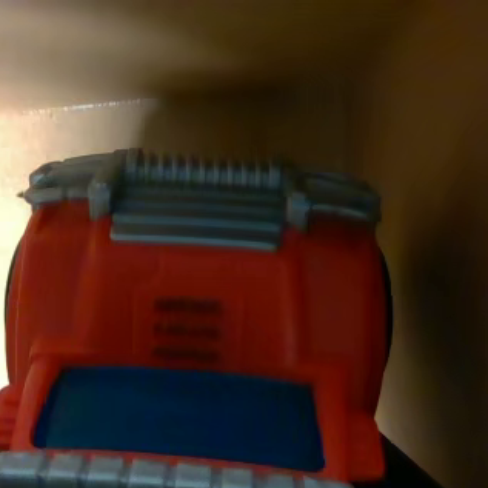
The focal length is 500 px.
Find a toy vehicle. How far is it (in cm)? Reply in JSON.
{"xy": [182, 430], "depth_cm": 6.6}
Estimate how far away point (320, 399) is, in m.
0.07
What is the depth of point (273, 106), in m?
0.14
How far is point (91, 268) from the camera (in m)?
0.07
